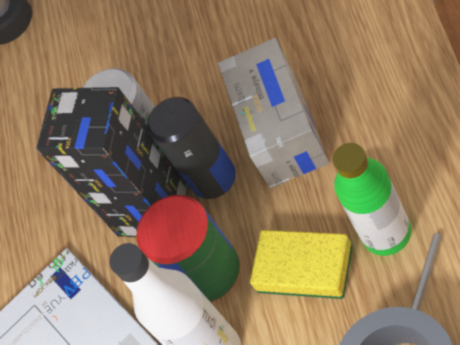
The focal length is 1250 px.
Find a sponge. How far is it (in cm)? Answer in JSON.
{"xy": [302, 264], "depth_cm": 124.0}
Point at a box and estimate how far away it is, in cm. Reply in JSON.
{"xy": [272, 113], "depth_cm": 127.9}
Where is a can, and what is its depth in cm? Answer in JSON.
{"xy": [191, 147], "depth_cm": 124.9}
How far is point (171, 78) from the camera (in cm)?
143.5
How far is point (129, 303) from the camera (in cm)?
131.3
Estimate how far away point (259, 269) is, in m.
1.252
